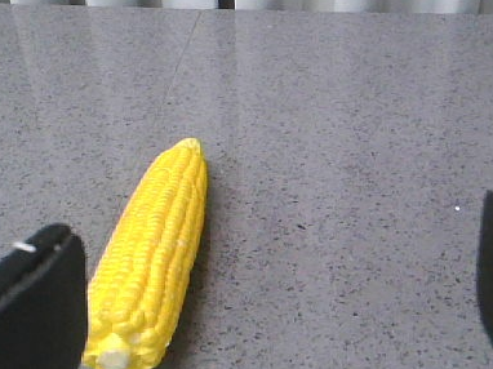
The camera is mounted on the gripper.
Input: alignment move for the corn at (138, 285)?
Output: Left: 6.8 centimetres, then down: 12.3 centimetres.
Input: How far does the hand have to reach forward to get level with the corn at (138, 285)?
Output: 15.4 centimetres.
